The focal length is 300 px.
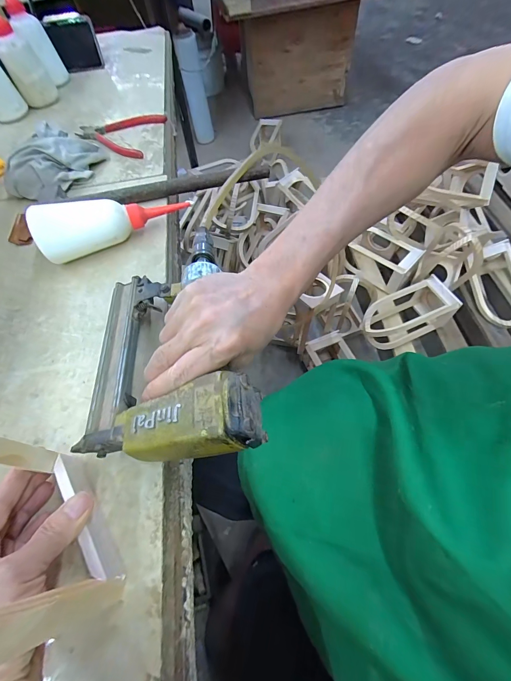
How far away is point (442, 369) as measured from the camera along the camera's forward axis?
36.3 cm

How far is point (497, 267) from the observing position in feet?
3.412

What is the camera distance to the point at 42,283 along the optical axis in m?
0.367

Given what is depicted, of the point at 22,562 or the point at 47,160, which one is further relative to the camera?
the point at 47,160

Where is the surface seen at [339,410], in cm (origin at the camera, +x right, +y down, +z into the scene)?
(9.6, 8.0, 34.7)

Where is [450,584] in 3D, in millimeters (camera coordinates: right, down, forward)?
(173, 216, 269)

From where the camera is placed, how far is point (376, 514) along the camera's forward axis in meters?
0.310

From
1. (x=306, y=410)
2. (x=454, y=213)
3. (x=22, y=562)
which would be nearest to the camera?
(x=22, y=562)

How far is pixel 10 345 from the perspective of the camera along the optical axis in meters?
0.328

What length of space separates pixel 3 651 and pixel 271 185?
4.932ft

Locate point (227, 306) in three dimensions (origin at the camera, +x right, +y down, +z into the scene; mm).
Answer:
(-21, -25, 226)

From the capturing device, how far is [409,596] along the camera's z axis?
0.889 ft

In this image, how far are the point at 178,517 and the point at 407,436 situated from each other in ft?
0.752

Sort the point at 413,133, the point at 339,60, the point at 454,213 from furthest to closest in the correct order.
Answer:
the point at 339,60, the point at 454,213, the point at 413,133

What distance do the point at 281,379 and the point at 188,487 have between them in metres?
0.744

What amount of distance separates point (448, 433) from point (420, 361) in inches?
4.78

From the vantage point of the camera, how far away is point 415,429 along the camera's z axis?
303 mm

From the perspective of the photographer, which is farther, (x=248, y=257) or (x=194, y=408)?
(x=248, y=257)

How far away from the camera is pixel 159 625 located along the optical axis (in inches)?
8.10

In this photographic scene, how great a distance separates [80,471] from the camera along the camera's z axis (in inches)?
10.01

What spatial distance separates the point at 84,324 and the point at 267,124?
1.818m

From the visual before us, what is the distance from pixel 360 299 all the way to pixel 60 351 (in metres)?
1.030

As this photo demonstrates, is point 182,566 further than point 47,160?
No
